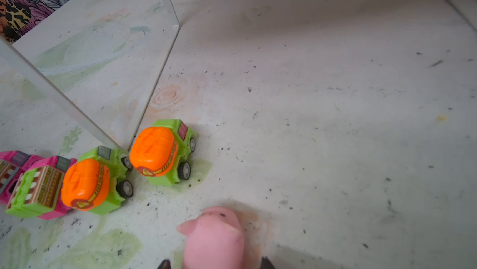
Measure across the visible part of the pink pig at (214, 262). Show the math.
Physical span: about 2.9 cm
Edges: (182, 265), (242, 260)
Span in the image = sqrt((242 - 182)^2 + (265 - 260)^2) = 60 px
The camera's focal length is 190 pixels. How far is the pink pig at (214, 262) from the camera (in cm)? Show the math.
Depth = focal length * physical span / span in the image = 190 * 2.9 / 60 = 9.2 cm
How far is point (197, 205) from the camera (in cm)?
12.8
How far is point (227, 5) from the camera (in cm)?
26.3
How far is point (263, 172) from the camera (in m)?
0.13
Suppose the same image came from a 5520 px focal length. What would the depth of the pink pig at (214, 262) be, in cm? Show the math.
Depth = focal length * physical span / span in the image = 5520 * 2.9 / 60 = 266.8 cm
